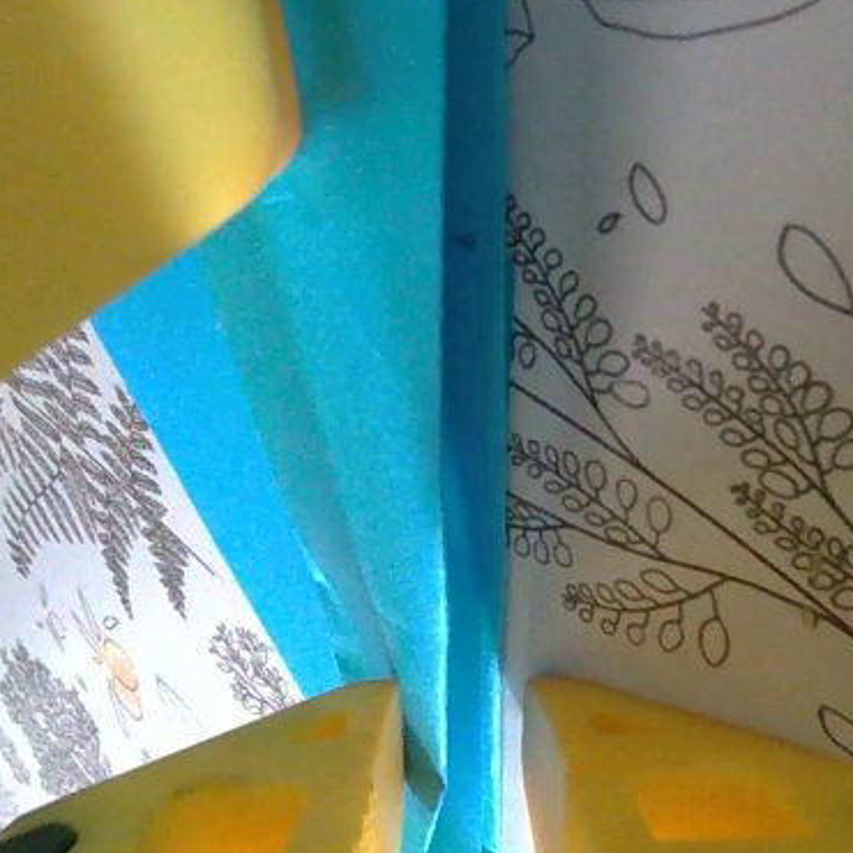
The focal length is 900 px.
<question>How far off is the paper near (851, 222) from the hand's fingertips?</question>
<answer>Approximately 6.3 centimetres.</answer>
